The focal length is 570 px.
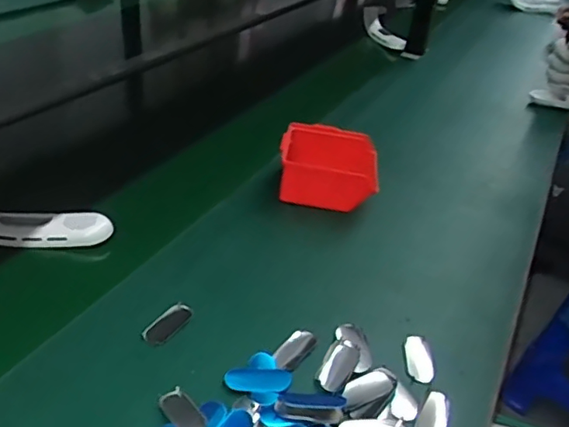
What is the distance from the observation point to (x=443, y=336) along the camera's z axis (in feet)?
1.938

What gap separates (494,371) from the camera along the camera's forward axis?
55.2 cm

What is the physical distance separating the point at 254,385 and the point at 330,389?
6.8 centimetres

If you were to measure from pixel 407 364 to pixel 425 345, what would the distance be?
3.7 cm

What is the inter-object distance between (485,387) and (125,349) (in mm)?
338

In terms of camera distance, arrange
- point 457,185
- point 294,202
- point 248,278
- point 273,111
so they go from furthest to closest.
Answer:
point 273,111 > point 457,185 > point 294,202 > point 248,278

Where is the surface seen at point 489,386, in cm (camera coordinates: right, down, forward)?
(19.2, 16.2, 53.5)

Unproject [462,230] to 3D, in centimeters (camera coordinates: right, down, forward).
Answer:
(23.3, 2.2, 74.9)

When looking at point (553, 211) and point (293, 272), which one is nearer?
point (293, 272)

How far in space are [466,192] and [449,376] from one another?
35.2cm

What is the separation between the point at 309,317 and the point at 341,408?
116mm

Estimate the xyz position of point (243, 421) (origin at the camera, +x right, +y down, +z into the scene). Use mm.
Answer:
(-34, 173, 470)

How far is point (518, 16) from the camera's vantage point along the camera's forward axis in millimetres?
1706

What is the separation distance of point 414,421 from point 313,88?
1044 mm

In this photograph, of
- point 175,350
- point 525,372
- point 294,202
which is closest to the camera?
point 175,350

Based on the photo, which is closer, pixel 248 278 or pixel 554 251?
pixel 248 278

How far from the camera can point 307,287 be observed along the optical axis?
614 millimetres

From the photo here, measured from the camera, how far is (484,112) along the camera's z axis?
1.099 meters

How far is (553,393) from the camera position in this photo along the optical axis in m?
1.256

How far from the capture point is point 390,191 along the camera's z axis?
837 millimetres

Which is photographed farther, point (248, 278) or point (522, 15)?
point (522, 15)

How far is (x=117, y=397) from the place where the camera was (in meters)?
0.478

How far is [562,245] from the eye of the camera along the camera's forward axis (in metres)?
1.128
